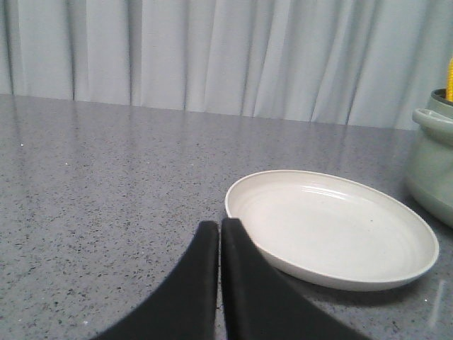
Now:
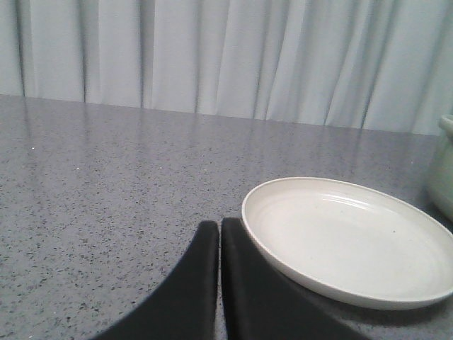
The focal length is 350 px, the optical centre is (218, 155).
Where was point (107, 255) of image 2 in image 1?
[94, 245]
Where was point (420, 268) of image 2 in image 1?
[393, 253]
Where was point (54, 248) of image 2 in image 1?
[43, 239]
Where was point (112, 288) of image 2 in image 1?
[99, 275]
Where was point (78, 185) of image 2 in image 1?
[67, 179]
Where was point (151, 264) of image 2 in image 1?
[136, 253]
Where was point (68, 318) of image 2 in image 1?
[56, 303]
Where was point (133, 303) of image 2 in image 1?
[119, 289]
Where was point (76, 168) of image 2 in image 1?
[65, 164]
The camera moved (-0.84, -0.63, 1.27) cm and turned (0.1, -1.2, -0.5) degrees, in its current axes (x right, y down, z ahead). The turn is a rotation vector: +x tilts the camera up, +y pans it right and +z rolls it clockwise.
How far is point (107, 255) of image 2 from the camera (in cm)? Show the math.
Match in image 1: (94, 245)
Lens distortion: small
Without the rotation = (94, 245) rotated by (-0.1, 1.2, 0.5) degrees = (101, 244)
Disparity in y = 244 − 255 = -11 px
Pixels from centre = 244 − 155 = 89 px
Depth = (focal length × move down − pixels from centre × move ahead) ÷ disparity = (350 × (-0.63) − 89 × 1.27) ÷ (-11) = (-220.5 − 113.03) ÷ (-11) = -333.53 ÷ (-11) = 30.3 cm
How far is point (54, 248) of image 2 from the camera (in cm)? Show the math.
Match in image 1: (43, 239)
Lens distortion: small
Without the rotation = (43, 239) rotated by (-0.1, 1.2, 0.5) degrees = (51, 237)
Disparity in y = 237 − 248 = -11 px
Pixels from centre = 237 − 155 = 82 px
Depth = (focal length × move down − pixels from centre × move ahead) ÷ disparity = (350 × (-0.63) − 82 × 1.27) ÷ (-11) = (-220.5 − 104.14) ÷ (-11) = -324.64 ÷ (-11) = 29.5 cm
